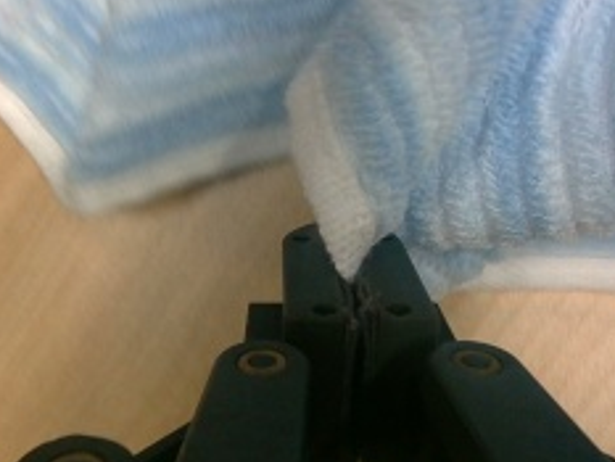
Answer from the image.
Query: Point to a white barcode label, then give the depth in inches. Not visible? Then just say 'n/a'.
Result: n/a
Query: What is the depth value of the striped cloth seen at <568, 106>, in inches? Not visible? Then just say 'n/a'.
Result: 4.0 inches
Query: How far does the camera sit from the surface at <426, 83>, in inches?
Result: 4.0 inches
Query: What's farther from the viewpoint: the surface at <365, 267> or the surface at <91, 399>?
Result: The surface at <91, 399>
